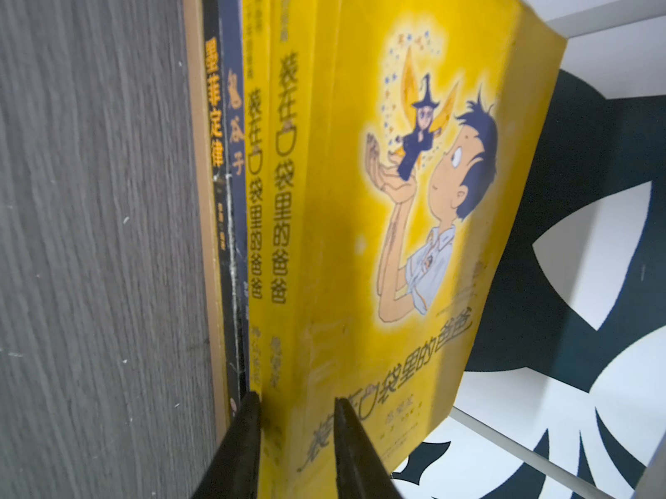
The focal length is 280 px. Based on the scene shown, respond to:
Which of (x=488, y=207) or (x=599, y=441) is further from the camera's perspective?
(x=599, y=441)

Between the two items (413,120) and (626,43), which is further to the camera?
(626,43)

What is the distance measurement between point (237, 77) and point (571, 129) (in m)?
0.30

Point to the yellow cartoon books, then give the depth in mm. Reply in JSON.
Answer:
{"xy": [421, 216], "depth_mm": 109}

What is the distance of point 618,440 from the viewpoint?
273 millimetres

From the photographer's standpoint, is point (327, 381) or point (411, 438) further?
point (411, 438)

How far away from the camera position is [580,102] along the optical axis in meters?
0.26

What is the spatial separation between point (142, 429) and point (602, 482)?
395 millimetres

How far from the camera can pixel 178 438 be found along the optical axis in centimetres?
16.1

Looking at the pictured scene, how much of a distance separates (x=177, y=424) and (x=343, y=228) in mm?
163

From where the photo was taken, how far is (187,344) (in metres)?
0.15

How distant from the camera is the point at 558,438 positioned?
11.80 inches

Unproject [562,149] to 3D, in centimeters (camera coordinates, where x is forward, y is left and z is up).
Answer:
(26.7, -19.8, 8.2)

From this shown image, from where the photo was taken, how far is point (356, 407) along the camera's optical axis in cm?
10.5

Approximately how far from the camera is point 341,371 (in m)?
0.09

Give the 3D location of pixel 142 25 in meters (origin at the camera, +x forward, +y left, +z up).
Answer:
(0.108, 0.078, 0.085)

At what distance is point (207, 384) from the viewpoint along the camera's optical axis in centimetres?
16.8

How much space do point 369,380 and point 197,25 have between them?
133 mm
